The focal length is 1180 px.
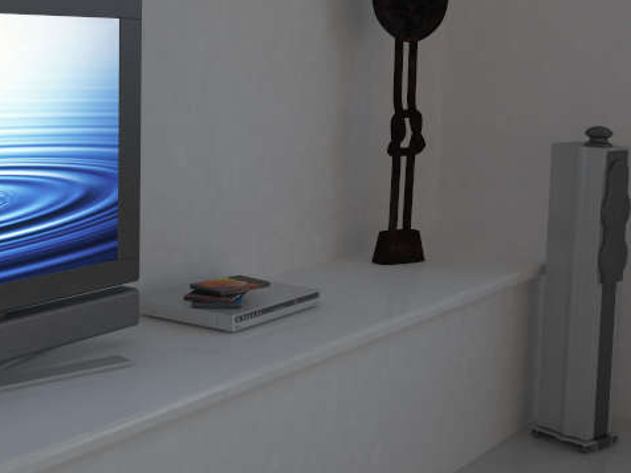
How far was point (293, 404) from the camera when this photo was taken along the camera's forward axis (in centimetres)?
319

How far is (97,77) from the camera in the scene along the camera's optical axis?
2.94 meters

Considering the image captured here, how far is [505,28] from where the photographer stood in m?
4.70

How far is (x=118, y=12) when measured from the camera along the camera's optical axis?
9.74ft

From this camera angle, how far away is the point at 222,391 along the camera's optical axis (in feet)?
9.31

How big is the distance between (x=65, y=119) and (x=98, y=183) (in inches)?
7.8

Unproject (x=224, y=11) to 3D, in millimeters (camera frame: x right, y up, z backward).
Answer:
(-282, 704, -3683)

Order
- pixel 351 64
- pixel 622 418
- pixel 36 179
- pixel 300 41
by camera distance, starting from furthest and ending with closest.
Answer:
pixel 622 418
pixel 351 64
pixel 300 41
pixel 36 179

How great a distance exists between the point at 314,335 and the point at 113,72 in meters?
0.90

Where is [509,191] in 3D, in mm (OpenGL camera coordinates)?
(799, 185, -4789)

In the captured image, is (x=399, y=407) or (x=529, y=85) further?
(x=529, y=85)

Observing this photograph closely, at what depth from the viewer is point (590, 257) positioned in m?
4.14

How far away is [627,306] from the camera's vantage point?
456 centimetres

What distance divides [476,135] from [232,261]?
56.5 inches

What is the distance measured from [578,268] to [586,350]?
298 mm

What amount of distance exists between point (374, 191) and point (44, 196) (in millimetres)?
1910

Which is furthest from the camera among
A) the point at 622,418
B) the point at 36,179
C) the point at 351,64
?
the point at 622,418

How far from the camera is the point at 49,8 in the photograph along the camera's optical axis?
279 centimetres

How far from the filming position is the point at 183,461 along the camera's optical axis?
2.83m

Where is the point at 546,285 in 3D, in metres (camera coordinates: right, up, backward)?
(0.85, -0.18, -4.30)

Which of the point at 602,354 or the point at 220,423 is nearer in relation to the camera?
the point at 220,423

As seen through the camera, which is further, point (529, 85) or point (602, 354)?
point (529, 85)

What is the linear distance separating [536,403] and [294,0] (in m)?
1.84
